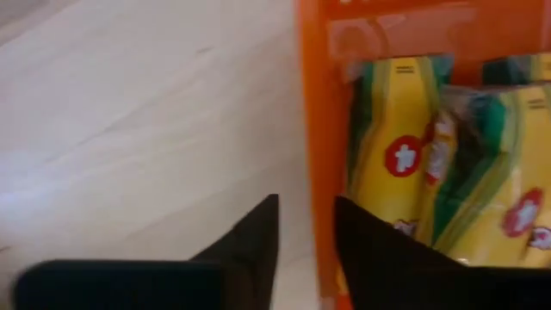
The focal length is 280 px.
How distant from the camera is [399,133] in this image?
0.341 ft

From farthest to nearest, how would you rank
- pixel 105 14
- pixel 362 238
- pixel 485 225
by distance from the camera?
pixel 105 14 → pixel 485 225 → pixel 362 238

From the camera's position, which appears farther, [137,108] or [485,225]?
[137,108]

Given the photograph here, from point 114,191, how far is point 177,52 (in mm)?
79

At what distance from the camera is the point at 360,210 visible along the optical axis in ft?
0.29

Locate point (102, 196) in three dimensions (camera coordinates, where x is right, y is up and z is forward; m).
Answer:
(-0.092, -0.020, 0.145)

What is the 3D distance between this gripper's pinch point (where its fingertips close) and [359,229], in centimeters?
3.5

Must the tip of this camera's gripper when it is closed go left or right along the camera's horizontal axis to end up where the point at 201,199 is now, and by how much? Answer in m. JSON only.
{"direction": "left", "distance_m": 0.051}

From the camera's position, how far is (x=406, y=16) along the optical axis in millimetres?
119

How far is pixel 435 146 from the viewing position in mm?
102

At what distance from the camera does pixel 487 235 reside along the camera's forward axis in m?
0.10

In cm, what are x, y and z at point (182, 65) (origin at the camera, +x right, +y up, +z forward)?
(-4.5, 4.3, 12.9)

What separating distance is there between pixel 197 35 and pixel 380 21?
81 millimetres

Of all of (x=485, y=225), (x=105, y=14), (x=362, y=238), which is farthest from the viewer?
(x=105, y=14)

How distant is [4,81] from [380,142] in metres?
0.17

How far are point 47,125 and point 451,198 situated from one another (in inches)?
7.11

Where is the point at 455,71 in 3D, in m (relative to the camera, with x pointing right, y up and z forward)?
(0.076, 0.037, 0.118)

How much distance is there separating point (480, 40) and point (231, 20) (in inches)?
4.29

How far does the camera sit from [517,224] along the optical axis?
93 millimetres

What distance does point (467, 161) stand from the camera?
9.5 cm

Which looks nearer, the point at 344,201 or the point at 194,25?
the point at 344,201

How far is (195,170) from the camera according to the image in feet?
0.47

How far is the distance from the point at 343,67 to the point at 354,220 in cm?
6.9

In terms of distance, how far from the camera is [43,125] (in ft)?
0.44

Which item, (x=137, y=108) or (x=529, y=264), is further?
(x=137, y=108)

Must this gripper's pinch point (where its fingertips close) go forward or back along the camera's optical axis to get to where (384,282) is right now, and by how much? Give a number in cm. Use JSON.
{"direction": "back", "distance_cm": 4.6}

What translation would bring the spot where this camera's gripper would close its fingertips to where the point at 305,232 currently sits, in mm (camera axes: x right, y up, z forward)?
(5, -22, 44)
